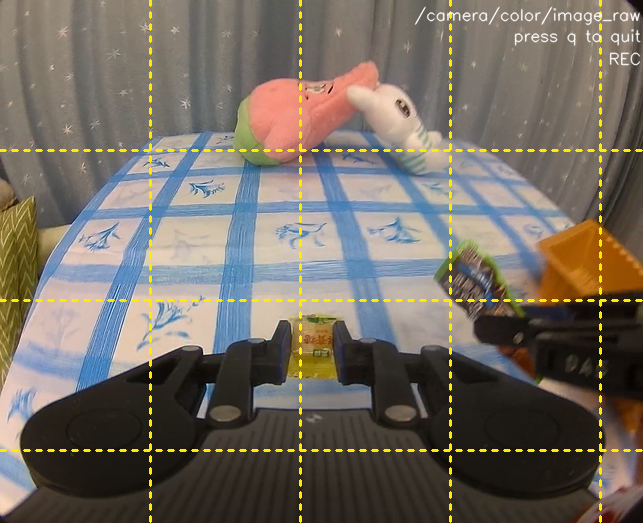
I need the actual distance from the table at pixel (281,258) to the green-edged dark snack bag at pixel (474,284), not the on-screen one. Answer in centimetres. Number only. 18.2
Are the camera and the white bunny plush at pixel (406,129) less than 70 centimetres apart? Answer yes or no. yes
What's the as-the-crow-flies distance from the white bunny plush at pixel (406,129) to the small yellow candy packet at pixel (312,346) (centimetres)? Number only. 37.7
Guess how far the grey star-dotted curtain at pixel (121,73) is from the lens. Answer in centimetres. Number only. 48.9
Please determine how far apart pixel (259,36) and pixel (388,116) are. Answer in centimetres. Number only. 39.0
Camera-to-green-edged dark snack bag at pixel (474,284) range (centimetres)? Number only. 18.0
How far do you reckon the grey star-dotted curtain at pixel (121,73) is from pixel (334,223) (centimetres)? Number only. 61.9
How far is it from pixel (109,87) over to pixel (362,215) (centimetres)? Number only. 66.0
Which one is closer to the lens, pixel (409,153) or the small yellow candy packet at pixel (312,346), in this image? small yellow candy packet at pixel (312,346)
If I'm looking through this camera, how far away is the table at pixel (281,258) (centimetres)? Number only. 29.6
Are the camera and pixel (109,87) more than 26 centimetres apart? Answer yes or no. yes
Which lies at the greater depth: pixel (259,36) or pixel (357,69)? pixel (259,36)
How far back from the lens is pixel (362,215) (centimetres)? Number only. 36.0
